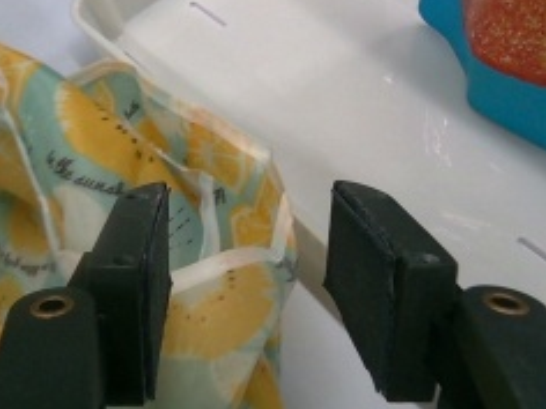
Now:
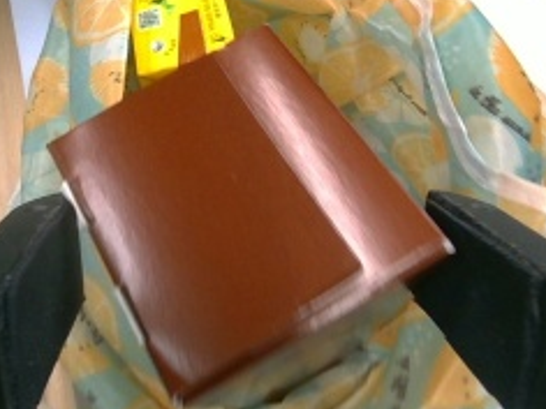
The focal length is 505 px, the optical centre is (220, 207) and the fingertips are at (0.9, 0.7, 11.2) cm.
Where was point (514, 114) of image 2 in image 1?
[91, 170]
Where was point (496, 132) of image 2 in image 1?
[70, 200]
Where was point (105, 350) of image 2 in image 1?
out of view
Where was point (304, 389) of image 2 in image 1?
out of view
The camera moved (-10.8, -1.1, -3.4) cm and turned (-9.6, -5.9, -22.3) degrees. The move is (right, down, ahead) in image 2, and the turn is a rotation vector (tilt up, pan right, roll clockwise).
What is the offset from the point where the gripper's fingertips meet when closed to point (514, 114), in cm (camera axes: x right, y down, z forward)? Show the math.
Same point in image 1: (91, 170)
Lens distortion: small
Without the rotation = (91, 170) rotated by (9.6, 5.9, 22.3) degrees = (181, 49)
Disparity in x = 181 - 514 = -333 px
Pixels from centre = 181 - 220 = -39 px
Depth = (focal length * move right - pixels from centre * move ahead) / disparity = (505 * (-10.8) - (-39) * (-3.4)) / (-333) = (-5454 - 132.6) / (-333) = -5586.6 / (-333) = 16.8 cm
Right of the camera = (x - centre x) * depth / focal length = (514 - 220) * 16.8 / 505 = 9.8 cm
Down from the camera = (y - centre y) * depth / focal length = (114 - 207) * 16.8 / 505 = -3.1 cm
From the fingertips = (right, down, depth) - fingertips = (9.8, -3.1, 16.8) - (0.9, 0.7, 11.2) = (8.9, -3.8, 5.6) cm
If I closed now, would that point be between the fingertips? no
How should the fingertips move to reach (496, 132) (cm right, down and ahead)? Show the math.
Same point in image 1: (70, 200)
Lens distortion: small
Without the rotation = (70, 200) rotated by (9.6, 5.9, 22.3) degrees = (151, 71)
Disparity in x = 151 - 496 = -345 px
Pixels from centre = 151 - 220 = -69 px
Depth = (focal length * move right - pixels from centre * move ahead) / disparity = (505 * (-10.8) - (-69) * (-3.4)) / (-345) = (-5454 - 234.6) / (-345) = -5688.6 / (-345) = 16.5 cm
Right of the camera = (x - centre x) * depth / focal length = (496 - 220) * 16.5 / 505 = 9.0 cm
Down from the camera = (y - centre y) * depth / focal length = (132 - 207) * 16.5 / 505 = -2.5 cm
From the fingertips = (right, down, depth) - fingertips = (9.0, -2.5, 16.5) - (0.9, 0.7, 11.2) = (8.1, -3.2, 5.3) cm
If I closed now, would that point be between the fingertips? no
